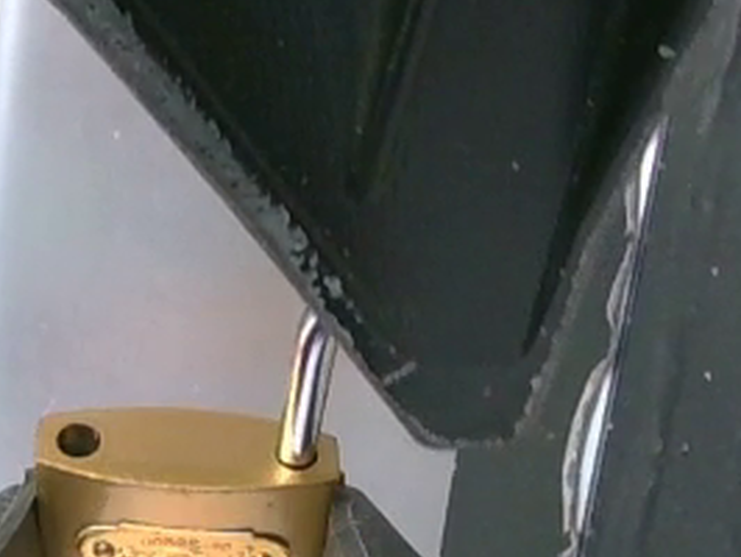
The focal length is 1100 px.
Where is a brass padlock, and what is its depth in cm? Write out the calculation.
Position in the image: (188, 524)
Edge pixels: (41, 496), (338, 470)
Apparent size = √((338 - 41)² + (496 - 470)²) = 298 px
Actual size ≈ 3.6 cm
Distance = focal length × actual size / apparent size = 1100 × 3.6 / 298 = 13.3 cm
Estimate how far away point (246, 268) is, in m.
0.485
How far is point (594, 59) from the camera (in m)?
0.093
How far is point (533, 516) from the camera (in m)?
0.373
